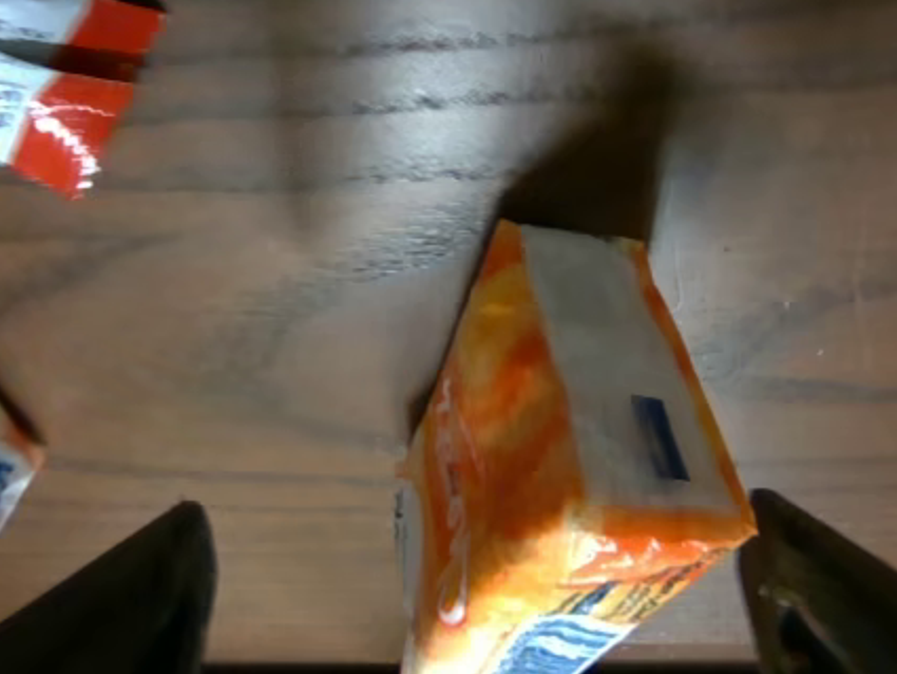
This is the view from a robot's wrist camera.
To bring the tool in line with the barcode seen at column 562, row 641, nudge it right.
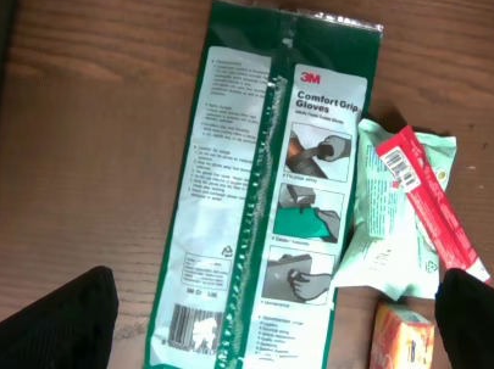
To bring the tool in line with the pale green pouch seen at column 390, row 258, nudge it right.
